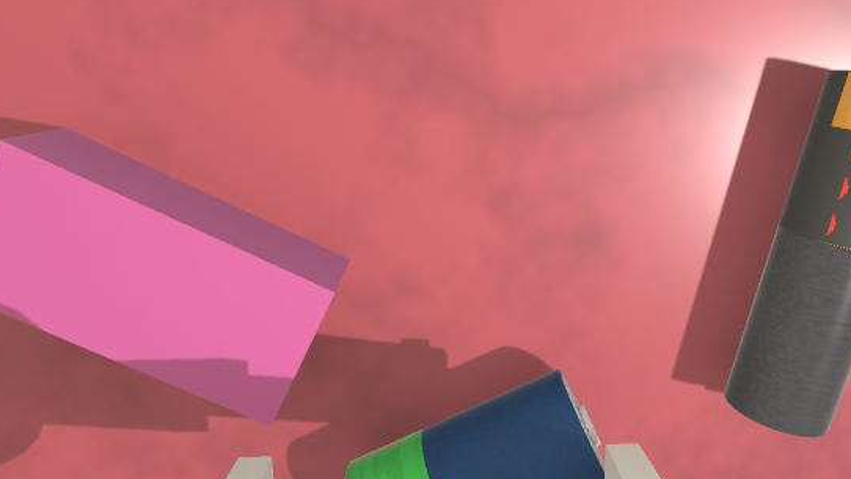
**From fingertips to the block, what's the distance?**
0.066 m

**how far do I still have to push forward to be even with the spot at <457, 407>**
0.026 m

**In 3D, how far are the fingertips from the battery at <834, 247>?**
0.085 m

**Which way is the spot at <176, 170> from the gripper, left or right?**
Left

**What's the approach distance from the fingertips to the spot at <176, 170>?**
0.026 m

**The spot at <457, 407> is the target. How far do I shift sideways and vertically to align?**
Right by 0.004 m / up by 0.001 m

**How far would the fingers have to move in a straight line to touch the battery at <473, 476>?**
0.007 m

